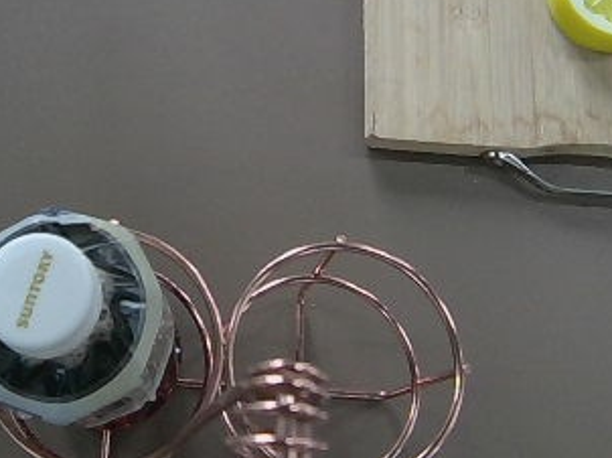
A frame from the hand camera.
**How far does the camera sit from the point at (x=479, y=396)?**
47 cm

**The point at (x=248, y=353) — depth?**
45 cm

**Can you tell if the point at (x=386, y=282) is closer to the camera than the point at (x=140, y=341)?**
no

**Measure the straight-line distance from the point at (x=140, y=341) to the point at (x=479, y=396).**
22 cm

